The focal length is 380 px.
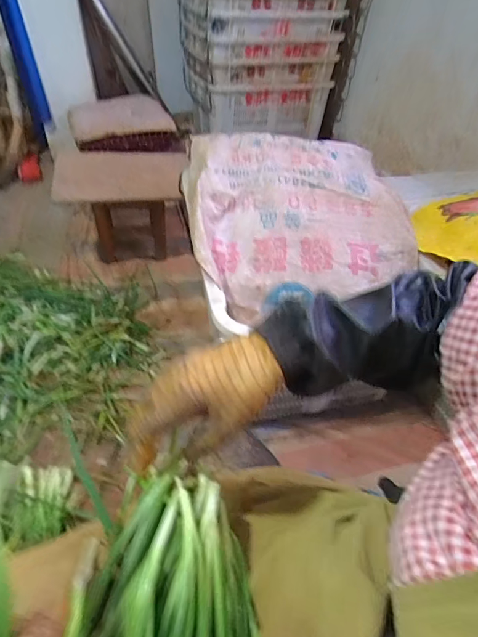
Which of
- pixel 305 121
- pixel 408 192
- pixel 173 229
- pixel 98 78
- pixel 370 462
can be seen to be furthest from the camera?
pixel 305 121

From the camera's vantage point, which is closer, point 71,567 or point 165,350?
point 71,567

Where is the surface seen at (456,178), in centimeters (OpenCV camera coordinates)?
(60.1, -38.7, 105.1)

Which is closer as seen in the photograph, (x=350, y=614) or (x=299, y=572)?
(x=350, y=614)

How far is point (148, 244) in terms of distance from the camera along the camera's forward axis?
140.4cm

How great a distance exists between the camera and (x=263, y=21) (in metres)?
1.527

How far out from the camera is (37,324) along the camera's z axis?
1.038 m

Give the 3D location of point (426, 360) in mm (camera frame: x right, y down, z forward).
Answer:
(172, 39, 350)

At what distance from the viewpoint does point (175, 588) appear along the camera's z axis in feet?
0.930

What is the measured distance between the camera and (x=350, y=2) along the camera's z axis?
5.753ft

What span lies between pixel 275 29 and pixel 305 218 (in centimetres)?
124.7

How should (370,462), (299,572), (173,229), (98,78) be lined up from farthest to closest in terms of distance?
(98,78), (173,229), (370,462), (299,572)

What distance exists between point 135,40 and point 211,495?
2047 mm

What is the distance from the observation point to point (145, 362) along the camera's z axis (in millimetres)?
999

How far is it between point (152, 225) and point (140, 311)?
0.342m

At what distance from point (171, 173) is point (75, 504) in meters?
0.940

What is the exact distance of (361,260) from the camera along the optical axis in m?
0.795

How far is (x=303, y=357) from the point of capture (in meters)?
0.317

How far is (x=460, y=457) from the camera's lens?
22.8 cm

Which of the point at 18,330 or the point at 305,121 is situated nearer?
the point at 18,330

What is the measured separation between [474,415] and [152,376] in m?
0.838

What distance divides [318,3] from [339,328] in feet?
6.096

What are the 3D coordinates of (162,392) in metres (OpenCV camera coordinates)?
(-0.063, 0.062, 0.317)
